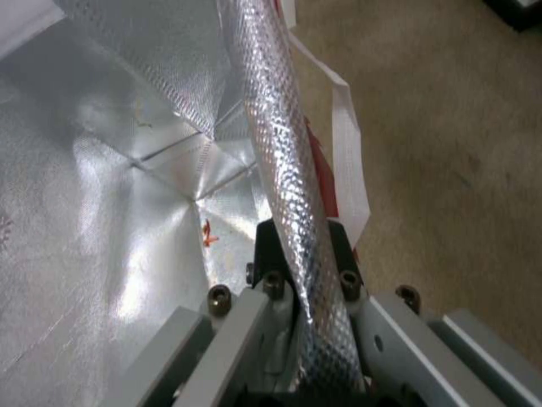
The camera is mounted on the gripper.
Prompt: Between the spot at (x=453, y=286) and the spot at (x=485, y=267), how far is it (centimetres)? Tell me briefly.
Response: Looks like 7.7 cm.

Prompt: Find the depth of the spot at (x=510, y=98). Answer in centimetres. Tell me briefly.
Response: The depth is 72.9 cm.

Prompt: How far away from the viewer does the spot at (x=380, y=22) sit (centimetres)? Tell me briefly.
Response: About 96.3 cm.

Prompt: The spot at (x=492, y=236) is how far from the spot at (x=510, y=98) (centimetres)? Tell me briefly.
Response: About 33.6 cm.

Prompt: Distance to the spot at (x=409, y=115) exceeds distance to the spot at (x=453, y=286) by how much (centimetres)? Tell me briefly.
Response: Around 20.2 cm deeper.

